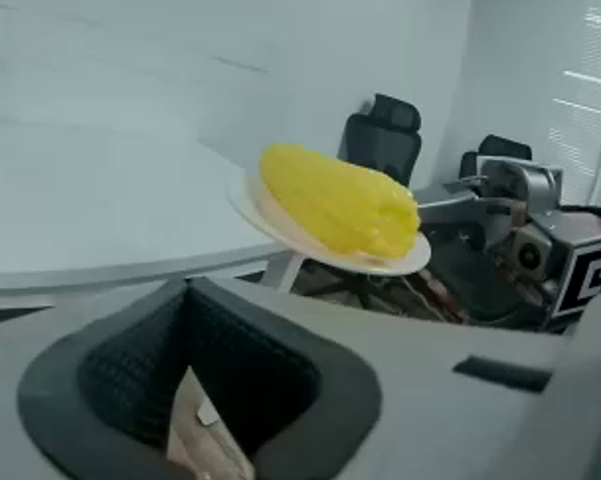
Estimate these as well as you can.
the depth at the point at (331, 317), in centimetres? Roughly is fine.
10cm
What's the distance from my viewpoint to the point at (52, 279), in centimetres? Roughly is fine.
26cm
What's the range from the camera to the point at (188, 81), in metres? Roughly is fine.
0.86m
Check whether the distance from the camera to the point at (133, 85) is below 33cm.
No
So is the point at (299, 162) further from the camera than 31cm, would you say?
No
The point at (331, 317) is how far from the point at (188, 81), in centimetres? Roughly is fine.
101cm
